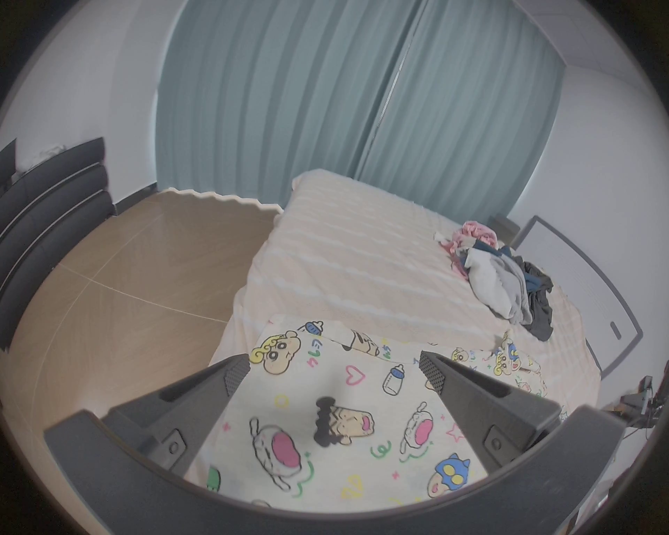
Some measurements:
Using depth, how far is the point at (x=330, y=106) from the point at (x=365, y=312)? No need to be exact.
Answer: 1.31 m.
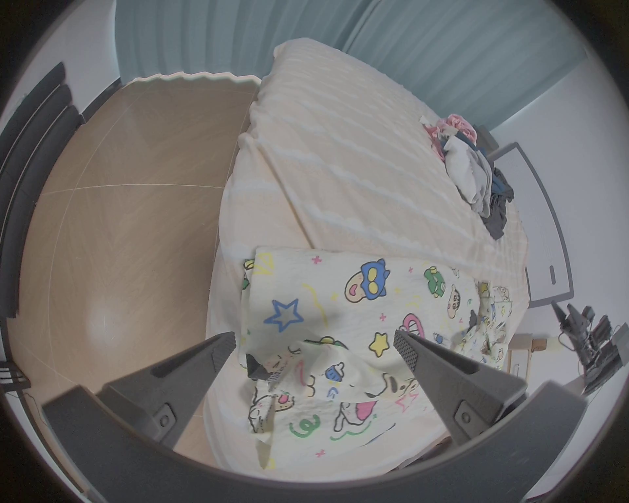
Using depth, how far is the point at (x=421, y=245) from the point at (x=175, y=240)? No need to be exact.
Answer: 0.68 m.
